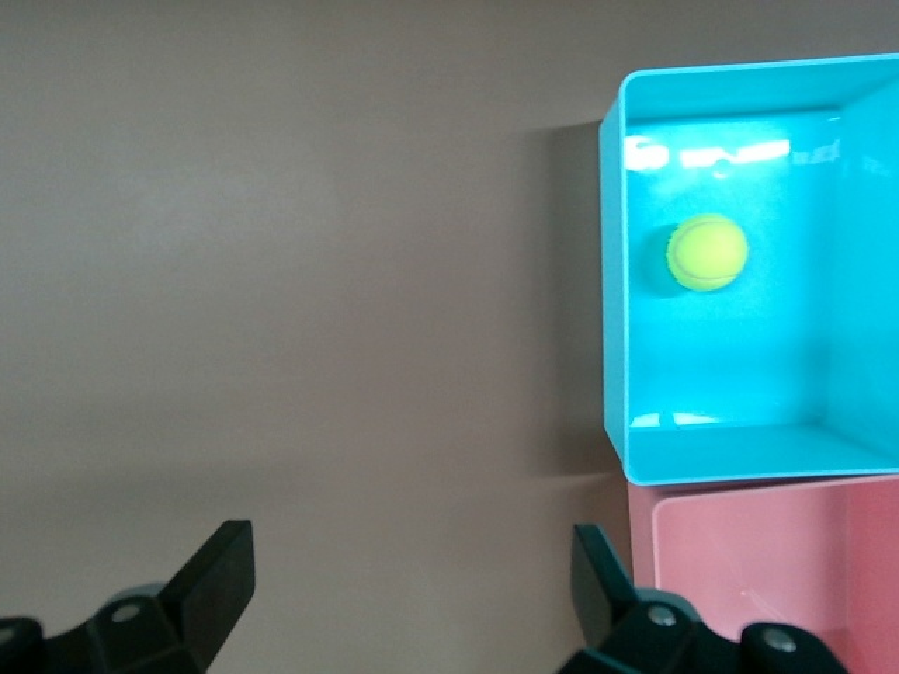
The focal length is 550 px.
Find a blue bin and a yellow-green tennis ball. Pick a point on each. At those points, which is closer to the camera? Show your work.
Blue bin: pixel (766, 375), depth ≈ 52.0 cm
Yellow-green tennis ball: pixel (707, 253), depth ≈ 44.7 cm
Depths: 44.7 < 52.0
Closer to the camera: yellow-green tennis ball
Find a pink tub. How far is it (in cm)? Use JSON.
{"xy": [801, 553], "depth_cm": 54.7}
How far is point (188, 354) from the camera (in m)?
0.519
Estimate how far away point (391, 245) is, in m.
0.504
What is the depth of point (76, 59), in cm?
48.2
